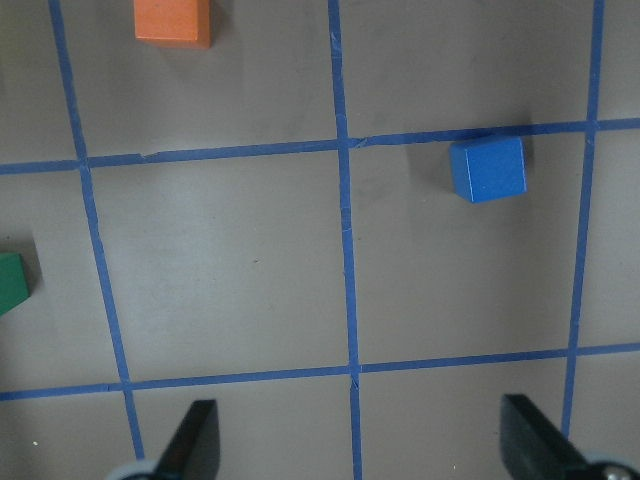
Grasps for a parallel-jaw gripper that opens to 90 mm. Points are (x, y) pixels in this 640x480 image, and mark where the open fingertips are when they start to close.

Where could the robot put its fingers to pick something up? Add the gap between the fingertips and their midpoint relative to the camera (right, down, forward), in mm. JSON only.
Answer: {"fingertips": [[438, 175], [529, 153]], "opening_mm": 84, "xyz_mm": [147, -69, 422]}

